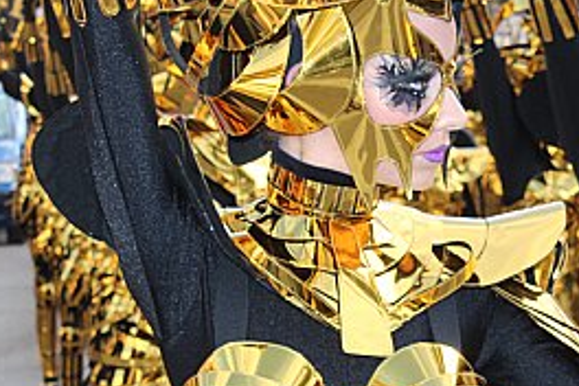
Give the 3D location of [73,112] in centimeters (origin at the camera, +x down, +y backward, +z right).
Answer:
(-13, -377, -35)

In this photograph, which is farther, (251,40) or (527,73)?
(527,73)

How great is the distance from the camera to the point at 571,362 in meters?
3.73

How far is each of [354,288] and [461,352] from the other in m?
0.21

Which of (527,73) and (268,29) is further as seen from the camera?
(527,73)

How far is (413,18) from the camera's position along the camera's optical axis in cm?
360

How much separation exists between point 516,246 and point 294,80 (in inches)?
19.1

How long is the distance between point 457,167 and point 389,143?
17.6 feet

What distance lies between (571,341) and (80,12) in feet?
3.11

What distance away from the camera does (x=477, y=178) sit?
942 cm

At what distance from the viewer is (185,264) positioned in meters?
3.64

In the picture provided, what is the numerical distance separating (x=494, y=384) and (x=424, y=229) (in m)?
0.28

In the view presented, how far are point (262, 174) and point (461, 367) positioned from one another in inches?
74.2

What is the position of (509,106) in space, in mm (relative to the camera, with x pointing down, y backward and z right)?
(-282, -7431, 714)

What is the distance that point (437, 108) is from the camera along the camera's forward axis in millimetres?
3649

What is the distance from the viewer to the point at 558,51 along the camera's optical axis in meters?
5.78

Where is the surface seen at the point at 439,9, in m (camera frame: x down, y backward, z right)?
(-0.29, -3.63, 0.24)

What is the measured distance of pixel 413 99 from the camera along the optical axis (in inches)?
142

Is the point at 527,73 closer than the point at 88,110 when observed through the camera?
No

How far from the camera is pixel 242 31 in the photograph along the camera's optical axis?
3663mm

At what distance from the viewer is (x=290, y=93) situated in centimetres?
359
